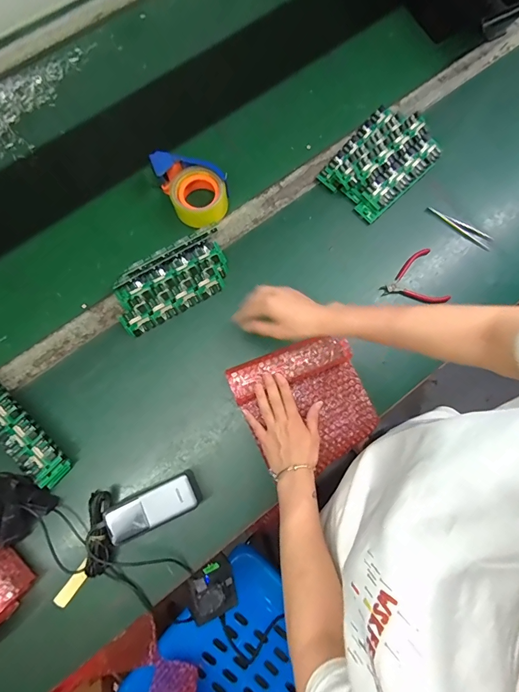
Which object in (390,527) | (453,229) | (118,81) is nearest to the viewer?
(390,527)

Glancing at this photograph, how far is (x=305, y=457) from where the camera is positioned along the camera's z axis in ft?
1.78

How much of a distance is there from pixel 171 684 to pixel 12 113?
1142 mm

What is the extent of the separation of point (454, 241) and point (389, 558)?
1.972 ft

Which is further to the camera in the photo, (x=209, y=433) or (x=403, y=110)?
(x=403, y=110)

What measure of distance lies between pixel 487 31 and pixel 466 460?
843mm

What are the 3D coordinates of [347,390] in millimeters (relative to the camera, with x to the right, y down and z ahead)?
(148, 75, 624)

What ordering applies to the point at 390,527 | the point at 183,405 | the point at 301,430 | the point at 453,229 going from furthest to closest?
the point at 453,229 → the point at 183,405 → the point at 301,430 → the point at 390,527

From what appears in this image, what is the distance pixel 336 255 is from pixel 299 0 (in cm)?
45.8

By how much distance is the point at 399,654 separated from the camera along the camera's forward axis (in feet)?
0.77

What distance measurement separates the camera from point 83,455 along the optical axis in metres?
0.60

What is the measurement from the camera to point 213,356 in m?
0.68

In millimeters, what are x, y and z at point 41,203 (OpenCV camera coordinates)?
(-403, -263, 691)

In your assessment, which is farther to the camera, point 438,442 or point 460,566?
point 438,442

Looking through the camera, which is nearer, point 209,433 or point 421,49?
point 209,433

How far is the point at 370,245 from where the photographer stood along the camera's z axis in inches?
27.14

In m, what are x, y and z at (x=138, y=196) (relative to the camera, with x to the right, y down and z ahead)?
(-0.225, -0.279, 0.696)

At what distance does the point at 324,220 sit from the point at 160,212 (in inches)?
11.93

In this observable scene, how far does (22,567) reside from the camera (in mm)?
547

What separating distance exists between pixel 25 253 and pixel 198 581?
0.63 m

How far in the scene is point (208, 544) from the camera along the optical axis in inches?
23.27

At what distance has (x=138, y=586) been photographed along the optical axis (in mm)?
559

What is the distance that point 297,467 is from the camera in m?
0.52
